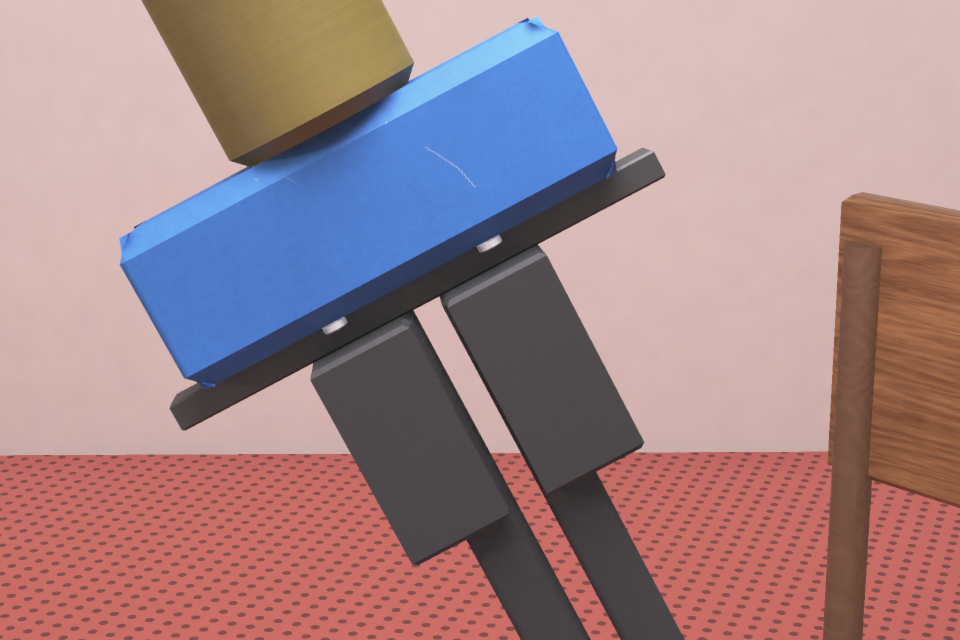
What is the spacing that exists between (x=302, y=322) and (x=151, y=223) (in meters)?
0.04

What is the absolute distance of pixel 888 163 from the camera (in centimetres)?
288.5

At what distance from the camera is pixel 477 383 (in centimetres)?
300.7

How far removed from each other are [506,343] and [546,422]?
0.02m

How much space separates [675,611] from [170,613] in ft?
2.30

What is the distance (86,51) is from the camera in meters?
2.85

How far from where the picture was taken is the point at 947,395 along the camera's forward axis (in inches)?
46.49

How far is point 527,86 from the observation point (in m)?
0.34

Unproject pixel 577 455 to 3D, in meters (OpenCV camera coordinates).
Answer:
(0.019, 0.026, 0.349)

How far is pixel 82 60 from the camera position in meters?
2.85

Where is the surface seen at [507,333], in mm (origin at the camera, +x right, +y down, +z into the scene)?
(5, 3, 345)

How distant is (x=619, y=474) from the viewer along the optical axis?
9.677 feet

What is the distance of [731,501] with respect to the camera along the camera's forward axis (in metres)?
2.84

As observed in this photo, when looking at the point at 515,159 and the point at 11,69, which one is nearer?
the point at 515,159

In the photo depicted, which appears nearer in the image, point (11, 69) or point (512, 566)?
point (512, 566)

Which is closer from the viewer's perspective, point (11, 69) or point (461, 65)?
point (461, 65)

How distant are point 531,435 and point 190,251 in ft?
0.24

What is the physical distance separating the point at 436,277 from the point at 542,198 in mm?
27

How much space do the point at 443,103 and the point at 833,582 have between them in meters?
0.99

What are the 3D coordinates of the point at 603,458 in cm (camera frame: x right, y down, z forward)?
(2.4, 2.7, 34.9)

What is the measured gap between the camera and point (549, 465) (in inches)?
13.74
